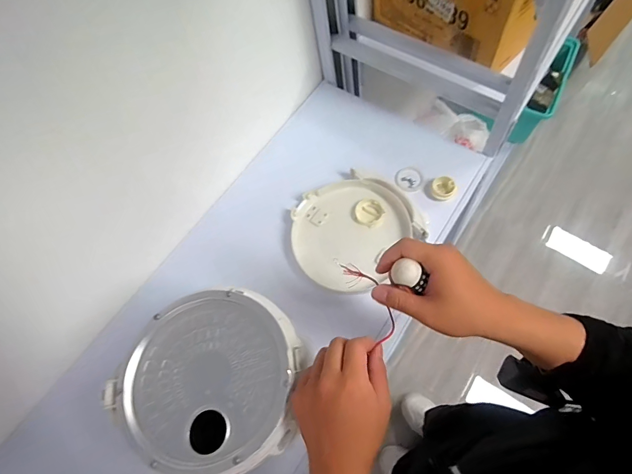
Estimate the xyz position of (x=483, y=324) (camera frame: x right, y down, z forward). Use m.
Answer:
(0.157, 0.082, 0.331)

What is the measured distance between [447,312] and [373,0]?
2.546ft

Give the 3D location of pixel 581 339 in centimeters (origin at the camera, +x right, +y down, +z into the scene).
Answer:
(25.6, 9.8, 33.0)

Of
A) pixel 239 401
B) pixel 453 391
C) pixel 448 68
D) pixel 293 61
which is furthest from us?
pixel 453 391

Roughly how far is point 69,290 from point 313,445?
1.825 ft

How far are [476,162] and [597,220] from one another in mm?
1458

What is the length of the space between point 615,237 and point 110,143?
205.2 centimetres

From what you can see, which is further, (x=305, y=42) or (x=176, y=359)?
(x=305, y=42)

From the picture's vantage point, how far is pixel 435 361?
53.92 inches

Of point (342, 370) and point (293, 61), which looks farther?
point (293, 61)

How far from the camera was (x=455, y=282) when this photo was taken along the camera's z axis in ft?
1.108

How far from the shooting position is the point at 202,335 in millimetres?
442

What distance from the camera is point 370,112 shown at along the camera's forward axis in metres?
0.792

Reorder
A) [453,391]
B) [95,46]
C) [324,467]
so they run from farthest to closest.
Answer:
[453,391], [95,46], [324,467]

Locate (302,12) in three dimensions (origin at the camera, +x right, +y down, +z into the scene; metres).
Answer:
(-0.022, -0.412, 0.688)

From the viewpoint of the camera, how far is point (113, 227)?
0.710 metres

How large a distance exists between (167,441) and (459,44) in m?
0.823

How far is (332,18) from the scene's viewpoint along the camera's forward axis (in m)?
0.710

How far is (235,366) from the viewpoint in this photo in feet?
1.388

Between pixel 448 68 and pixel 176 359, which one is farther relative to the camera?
pixel 448 68

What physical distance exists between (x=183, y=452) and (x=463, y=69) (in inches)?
28.21

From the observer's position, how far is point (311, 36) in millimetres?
735

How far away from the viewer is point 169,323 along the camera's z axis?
1.473 ft
